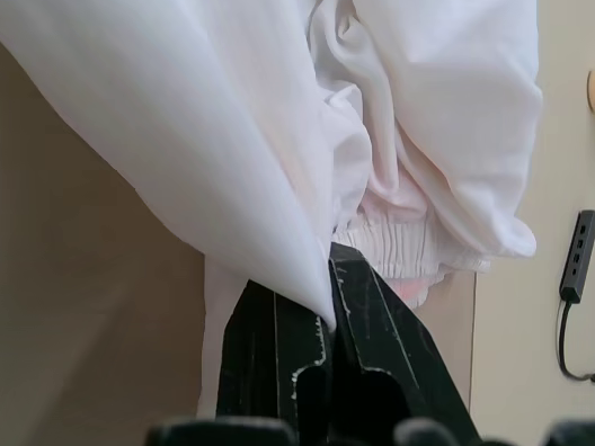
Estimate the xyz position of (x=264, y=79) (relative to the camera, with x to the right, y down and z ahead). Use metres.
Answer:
(-0.006, -0.024, 0.075)

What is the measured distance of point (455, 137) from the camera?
0.448 ft

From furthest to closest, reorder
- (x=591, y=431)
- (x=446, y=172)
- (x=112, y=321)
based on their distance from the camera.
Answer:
(x=446, y=172), (x=112, y=321), (x=591, y=431)

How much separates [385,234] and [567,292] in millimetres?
367

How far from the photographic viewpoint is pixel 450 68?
0.123m

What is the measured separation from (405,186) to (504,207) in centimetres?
4.3

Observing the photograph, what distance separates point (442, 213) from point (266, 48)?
9.6cm

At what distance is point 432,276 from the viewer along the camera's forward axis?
0.561ft

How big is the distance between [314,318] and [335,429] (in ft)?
0.055

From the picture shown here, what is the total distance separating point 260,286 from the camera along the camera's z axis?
2.66 inches

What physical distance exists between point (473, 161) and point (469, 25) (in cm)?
4.0

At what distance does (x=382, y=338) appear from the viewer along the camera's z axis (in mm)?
62

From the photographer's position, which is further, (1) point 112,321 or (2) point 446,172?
(2) point 446,172

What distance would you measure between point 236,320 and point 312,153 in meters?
0.032

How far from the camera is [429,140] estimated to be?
0.135 metres

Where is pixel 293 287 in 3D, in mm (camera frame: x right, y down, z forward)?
(-1, 9, 65)

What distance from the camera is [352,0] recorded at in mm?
117

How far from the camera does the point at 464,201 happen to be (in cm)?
14.6

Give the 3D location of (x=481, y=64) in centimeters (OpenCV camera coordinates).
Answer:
(5.1, -4.4, 12.5)

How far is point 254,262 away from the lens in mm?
66

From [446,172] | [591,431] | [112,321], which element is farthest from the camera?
[446,172]

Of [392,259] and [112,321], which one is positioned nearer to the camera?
[112,321]

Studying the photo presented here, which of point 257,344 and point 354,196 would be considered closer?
point 257,344
